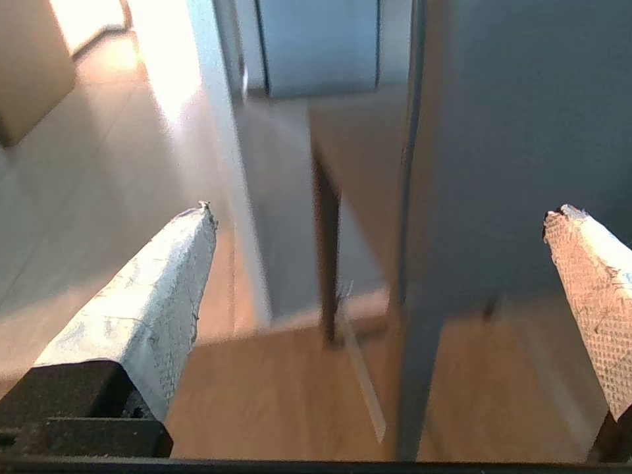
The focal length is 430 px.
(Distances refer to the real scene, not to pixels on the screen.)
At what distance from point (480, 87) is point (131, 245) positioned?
4.219 ft

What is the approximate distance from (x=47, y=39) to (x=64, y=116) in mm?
538

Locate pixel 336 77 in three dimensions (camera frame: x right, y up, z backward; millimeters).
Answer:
(116, 887, -2379)

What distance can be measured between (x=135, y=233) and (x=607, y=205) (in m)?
1.338

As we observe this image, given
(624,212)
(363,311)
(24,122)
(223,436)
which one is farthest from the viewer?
(24,122)

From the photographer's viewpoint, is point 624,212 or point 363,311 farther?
point 363,311

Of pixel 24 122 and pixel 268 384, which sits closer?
pixel 268 384

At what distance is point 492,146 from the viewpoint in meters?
0.245

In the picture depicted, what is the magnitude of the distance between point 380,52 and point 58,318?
211.5 cm

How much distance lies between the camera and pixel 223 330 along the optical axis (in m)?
1.032

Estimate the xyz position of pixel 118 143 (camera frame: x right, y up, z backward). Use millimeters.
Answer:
(-877, 419, -1966)

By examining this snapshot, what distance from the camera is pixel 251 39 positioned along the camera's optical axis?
7.346ft

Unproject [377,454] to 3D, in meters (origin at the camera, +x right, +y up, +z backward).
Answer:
(0.114, -0.402, -0.773)

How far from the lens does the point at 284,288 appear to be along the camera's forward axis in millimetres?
1139

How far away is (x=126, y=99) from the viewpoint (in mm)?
2450

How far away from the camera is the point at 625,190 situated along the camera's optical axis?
28.5cm

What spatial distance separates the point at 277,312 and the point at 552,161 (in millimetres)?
878

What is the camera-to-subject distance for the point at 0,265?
50.38 inches

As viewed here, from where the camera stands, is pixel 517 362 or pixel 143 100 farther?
pixel 143 100

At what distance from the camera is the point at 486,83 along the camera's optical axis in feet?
0.724

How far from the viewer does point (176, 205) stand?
4.941ft

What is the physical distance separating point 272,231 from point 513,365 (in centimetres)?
78.1

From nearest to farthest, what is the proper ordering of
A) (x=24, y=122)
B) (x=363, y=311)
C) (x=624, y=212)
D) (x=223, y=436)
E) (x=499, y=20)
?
(x=499, y=20)
(x=624, y=212)
(x=223, y=436)
(x=363, y=311)
(x=24, y=122)
